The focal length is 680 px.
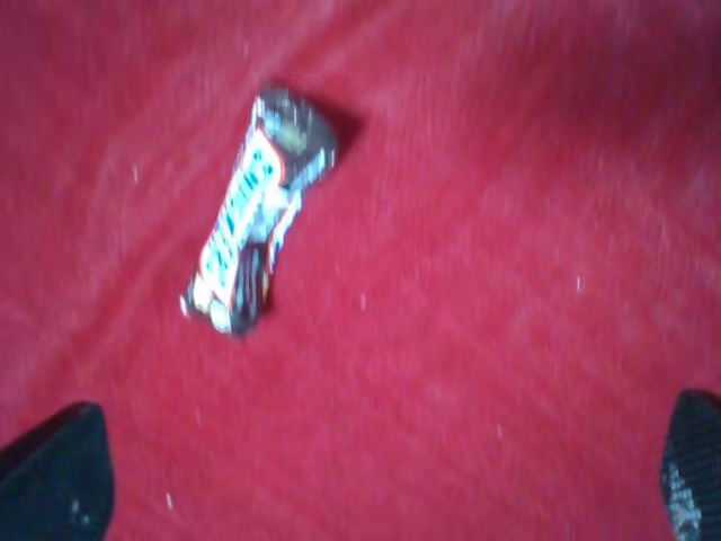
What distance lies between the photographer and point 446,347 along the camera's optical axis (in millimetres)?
332

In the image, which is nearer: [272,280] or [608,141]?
[608,141]

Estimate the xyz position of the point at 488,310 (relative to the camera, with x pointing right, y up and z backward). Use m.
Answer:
(0.060, -0.021, -0.323)

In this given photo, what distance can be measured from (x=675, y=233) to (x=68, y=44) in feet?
0.906

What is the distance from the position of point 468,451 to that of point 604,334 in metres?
0.091

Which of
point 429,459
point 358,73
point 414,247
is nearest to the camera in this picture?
point 358,73

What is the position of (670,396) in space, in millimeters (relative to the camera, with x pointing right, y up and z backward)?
(148, -62, -330)

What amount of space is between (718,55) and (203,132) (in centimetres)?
21.6

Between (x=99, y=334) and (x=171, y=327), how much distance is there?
0.038 meters

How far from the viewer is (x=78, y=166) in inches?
12.48

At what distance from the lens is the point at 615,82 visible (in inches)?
11.16

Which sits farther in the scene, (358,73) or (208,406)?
(208,406)

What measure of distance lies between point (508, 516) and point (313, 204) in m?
0.195

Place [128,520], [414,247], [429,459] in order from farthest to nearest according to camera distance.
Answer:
[128,520]
[429,459]
[414,247]

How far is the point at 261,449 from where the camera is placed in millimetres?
361

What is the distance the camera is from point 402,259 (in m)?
0.318

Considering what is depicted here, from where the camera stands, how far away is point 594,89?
28.5 cm

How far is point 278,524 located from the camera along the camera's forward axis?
0.377 metres

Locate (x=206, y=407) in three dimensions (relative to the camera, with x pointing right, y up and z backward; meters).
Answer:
(-0.079, -0.073, -0.355)

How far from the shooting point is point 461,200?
306 millimetres

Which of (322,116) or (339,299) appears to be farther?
(339,299)

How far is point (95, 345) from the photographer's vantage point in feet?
1.145

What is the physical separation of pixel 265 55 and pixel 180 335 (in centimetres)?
14.2
